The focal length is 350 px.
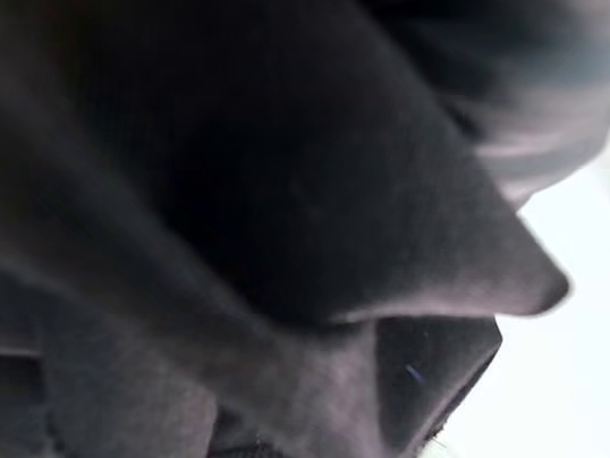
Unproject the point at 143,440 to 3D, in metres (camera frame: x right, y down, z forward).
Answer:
(-0.032, 0.042, 0.070)

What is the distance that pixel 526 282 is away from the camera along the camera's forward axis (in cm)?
7.0

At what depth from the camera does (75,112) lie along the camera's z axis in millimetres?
56

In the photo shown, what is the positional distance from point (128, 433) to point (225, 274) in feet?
0.13

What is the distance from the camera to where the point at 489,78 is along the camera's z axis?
0.212ft

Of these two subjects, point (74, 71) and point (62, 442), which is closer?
point (74, 71)

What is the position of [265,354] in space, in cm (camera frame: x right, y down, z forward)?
(-0.6, 2.1, 5.8)

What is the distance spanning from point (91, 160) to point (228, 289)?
3.2cm

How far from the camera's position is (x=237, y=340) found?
0.06 metres

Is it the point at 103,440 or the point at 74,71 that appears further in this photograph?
the point at 103,440

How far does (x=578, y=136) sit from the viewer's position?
0.229 feet

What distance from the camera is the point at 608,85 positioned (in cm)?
6.1

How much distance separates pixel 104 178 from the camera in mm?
64

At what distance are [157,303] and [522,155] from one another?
8.2cm

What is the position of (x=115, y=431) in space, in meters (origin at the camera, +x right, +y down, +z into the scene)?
(-0.038, 0.041, 0.073)

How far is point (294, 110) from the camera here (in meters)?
0.06

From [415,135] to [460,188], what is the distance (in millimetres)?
15

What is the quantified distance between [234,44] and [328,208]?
2.8 cm

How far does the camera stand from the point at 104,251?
0.06 m

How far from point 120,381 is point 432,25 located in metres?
0.08
